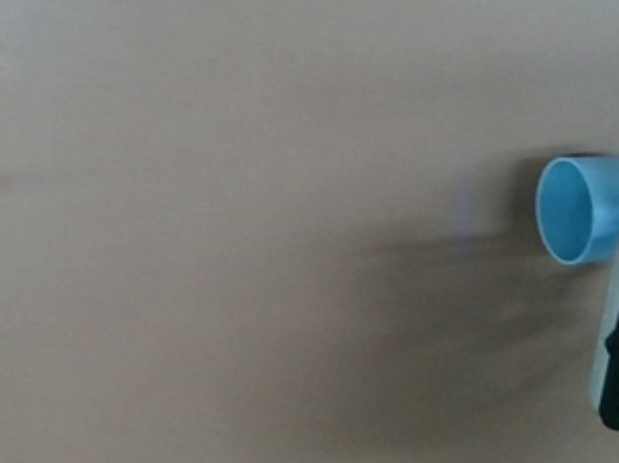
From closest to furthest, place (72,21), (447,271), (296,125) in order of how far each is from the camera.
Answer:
(72,21) → (296,125) → (447,271)

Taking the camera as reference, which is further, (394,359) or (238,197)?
(394,359)

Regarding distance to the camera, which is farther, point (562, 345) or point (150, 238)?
point (562, 345)

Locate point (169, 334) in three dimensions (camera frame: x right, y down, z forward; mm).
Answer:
(-113, 82, 628)

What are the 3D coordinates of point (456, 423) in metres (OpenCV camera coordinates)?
(0.121, 0.161, 0.683)

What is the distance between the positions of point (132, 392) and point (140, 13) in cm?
29.9

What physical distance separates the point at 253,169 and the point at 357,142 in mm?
81

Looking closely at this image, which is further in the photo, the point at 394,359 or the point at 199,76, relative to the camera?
the point at 394,359

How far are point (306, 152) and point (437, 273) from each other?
5.70 inches

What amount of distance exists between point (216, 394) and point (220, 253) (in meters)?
0.121

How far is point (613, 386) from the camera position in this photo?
45.5 centimetres

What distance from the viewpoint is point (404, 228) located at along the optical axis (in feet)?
2.067

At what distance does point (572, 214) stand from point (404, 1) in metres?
0.192

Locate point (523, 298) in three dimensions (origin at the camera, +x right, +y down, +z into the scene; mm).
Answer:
(171, 54, 661)

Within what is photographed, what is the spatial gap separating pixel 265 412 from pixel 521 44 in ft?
1.152

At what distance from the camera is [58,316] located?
61.1 centimetres

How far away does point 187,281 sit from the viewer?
61.8cm

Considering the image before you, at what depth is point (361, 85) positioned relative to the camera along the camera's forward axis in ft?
1.951

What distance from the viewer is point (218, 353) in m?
0.638

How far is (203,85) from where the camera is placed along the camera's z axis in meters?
0.578

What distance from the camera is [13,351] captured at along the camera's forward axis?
24.15 inches

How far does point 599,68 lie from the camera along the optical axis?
2.028 feet

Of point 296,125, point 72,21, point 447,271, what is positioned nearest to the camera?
point 72,21
